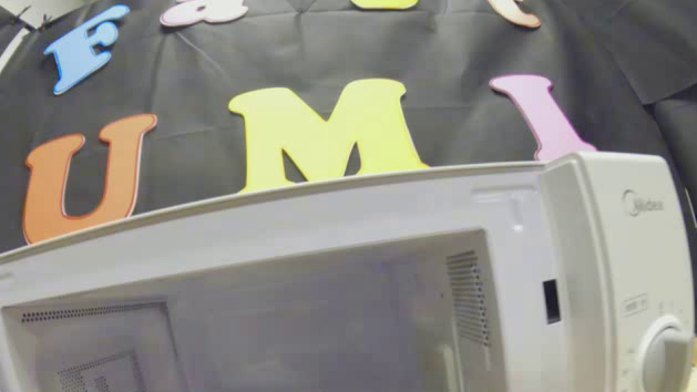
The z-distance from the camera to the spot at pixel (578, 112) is 72.0 centimeters.
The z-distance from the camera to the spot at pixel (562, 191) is 15.1 centimeters.
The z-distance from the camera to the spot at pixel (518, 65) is 76.4 centimeters.
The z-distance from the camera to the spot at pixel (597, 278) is 12.9 centimeters.
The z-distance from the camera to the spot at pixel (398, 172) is 15.9 centimeters.
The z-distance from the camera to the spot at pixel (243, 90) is 67.3 centimeters.
